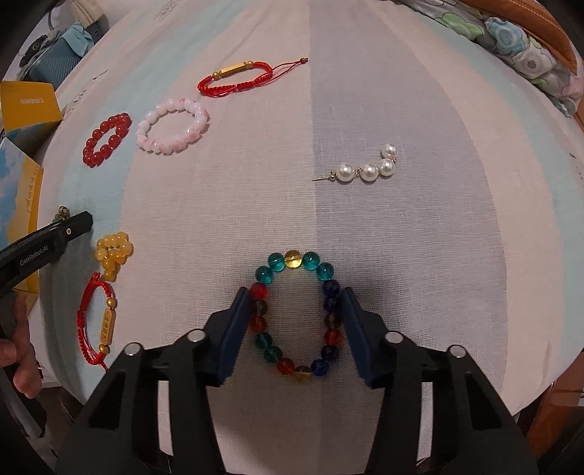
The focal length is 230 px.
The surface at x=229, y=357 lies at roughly 73 millimeters from the camera.
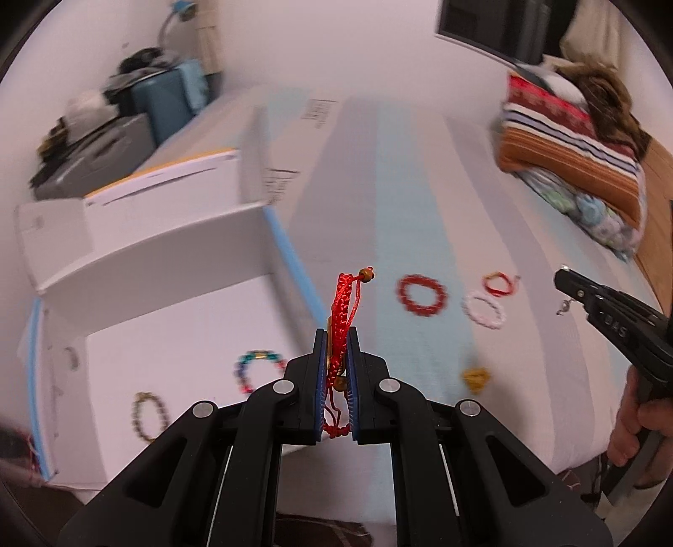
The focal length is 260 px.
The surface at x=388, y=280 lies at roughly 375 millimeters from the camera.
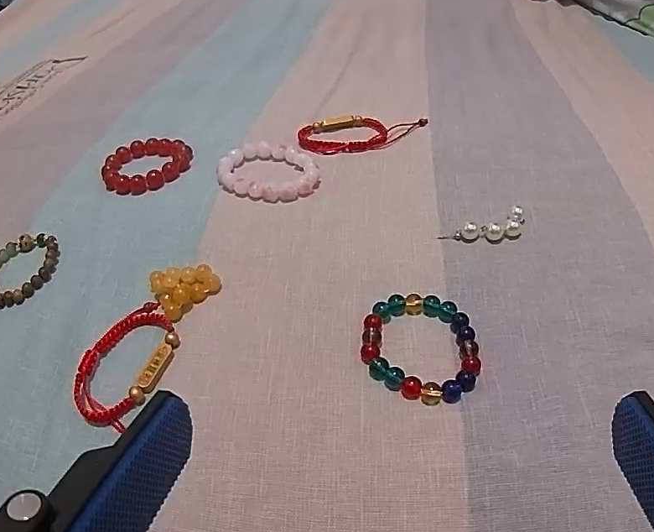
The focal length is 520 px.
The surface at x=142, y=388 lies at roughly 243 millimeters from the camera.
